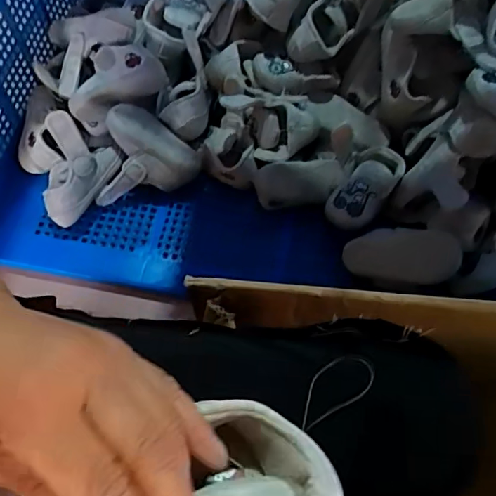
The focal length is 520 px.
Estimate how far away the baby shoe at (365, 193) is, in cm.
76.3
